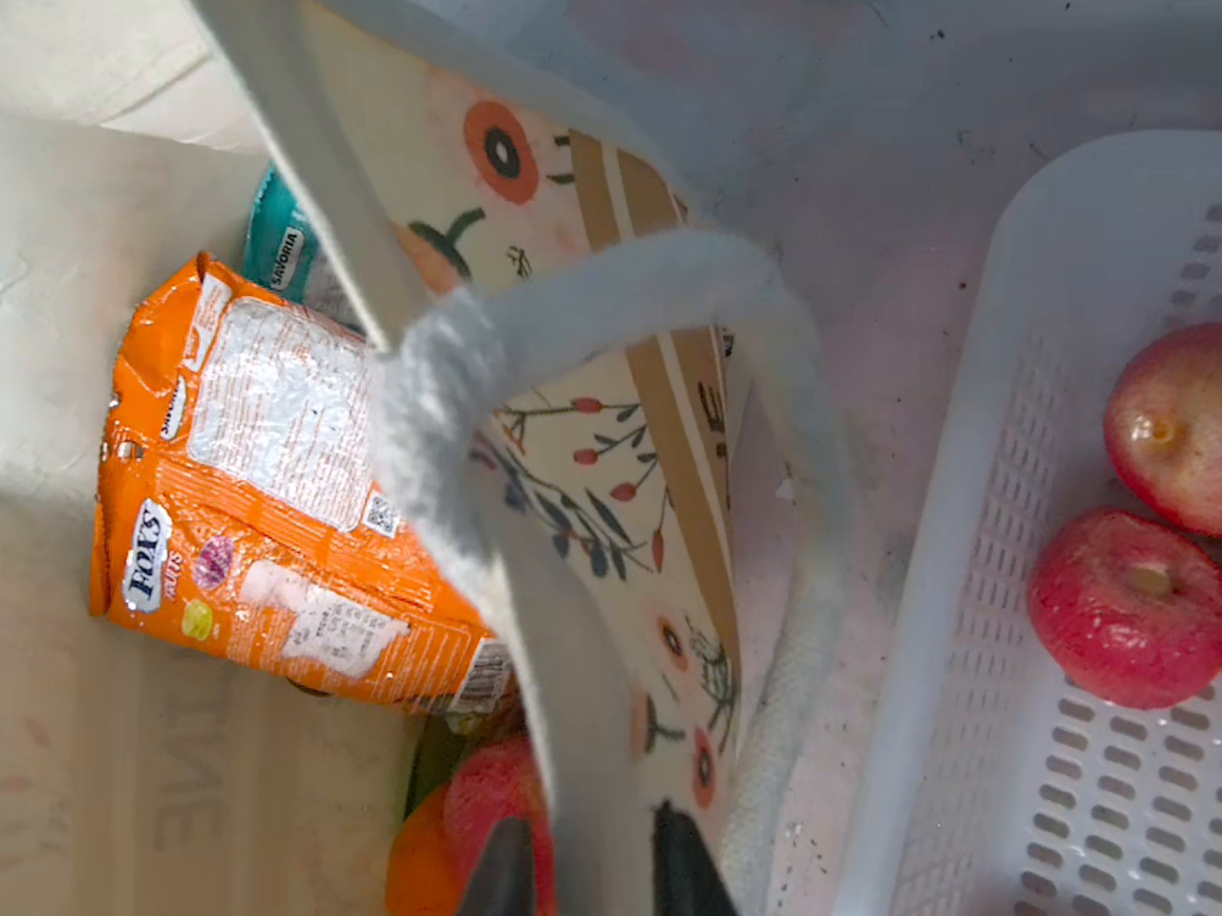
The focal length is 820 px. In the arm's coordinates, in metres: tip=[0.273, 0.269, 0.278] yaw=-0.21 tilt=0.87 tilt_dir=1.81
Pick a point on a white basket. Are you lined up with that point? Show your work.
White basket: at (1067, 827)
Where the gripper would land if lowered vertically: (571, 860)
Error right in the picture ≈ 0.058 m
Error up in the picture ≈ -0.035 m, after correcting for the viewing angle (in raw pixels, the point is above the landing spot)
Picture right, in the arm's axes = (cos(yaw), sin(yaw)) = (cos(-0.21), sin(-0.21)) = (0.978, -0.208)
Picture up, in the arm's axes = (-sin(yaw), cos(yaw)) = (0.208, 0.978)
Move = error right × picture right + error up × picture up = 0.058 × (0.978, -0.208) + (-0.035) × (0.208, 0.978) = (0.049, -0.046) m
Goal = tip + move = (0.273, 0.269) + (0.049, -0.046) = (0.322, 0.223) m
Distance to move = √(0.049² + (-0.046)²) = 0.067 m
Lined up (within 0.02 m)? 0.067 ≥ 0.02, so no
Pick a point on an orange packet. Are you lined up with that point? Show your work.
Orange packet: at (256, 558)
Where the gripper would land if lowered vertically: (571, 860)
Error right in the picture ≈ -0.165 m
Error up in the picture ≈ 0.049 m
Picture right, in the arm's axes = (cos(yaw), sin(yaw)) = (cos(-0.21), sin(-0.21)) = (0.978, -0.208)
Picture up, in the arm's axes = (-sin(yaw), cos(yaw)) = (0.208, 0.978)
Move = error right × picture right + error up × picture up = -0.165 × (0.978, -0.208) + 0.049 × (0.208, 0.978) = (-0.151, 0.082) m
Goal = tip + move = (0.273, 0.269) + (-0.151, 0.082) = (0.122, 0.351) m
Distance to move = √((-0.151)² + 0.082²) = 0.172 m
Lined up (within 0.02 m)? 0.172 ≥ 0.02, so no
